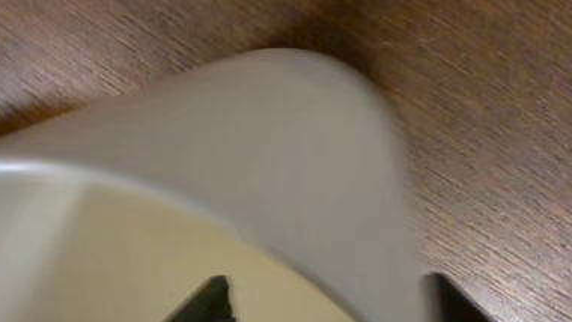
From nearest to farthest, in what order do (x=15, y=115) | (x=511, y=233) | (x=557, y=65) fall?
1. (x=557, y=65)
2. (x=511, y=233)
3. (x=15, y=115)

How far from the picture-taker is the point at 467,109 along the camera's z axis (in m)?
0.120

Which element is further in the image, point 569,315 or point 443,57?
point 569,315

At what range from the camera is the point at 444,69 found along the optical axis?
0.386 feet

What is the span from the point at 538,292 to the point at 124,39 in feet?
0.447

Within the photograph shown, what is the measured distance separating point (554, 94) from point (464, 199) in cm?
3.6

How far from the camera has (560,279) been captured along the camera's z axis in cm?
13.3

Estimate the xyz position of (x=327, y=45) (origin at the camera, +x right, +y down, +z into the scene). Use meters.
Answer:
(0.011, -0.029, 0.122)

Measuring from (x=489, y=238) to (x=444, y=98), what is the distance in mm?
43

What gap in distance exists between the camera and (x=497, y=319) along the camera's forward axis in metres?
0.144

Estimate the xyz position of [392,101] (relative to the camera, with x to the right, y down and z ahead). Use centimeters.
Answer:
(2.8, -1.5, 12.4)

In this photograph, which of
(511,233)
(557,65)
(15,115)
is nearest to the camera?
(557,65)

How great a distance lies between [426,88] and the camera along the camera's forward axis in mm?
121

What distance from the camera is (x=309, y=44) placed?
0.124 metres

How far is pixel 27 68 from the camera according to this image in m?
0.146

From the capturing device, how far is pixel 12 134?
15.5cm

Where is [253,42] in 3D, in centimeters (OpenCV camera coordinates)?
(-0.8, -3.1, 12.7)

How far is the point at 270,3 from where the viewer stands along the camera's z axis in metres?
0.121

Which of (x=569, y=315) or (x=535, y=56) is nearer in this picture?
(x=535, y=56)

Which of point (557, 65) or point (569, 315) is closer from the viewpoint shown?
point (557, 65)

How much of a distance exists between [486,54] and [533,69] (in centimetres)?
1.2

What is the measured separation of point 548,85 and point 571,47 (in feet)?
0.033
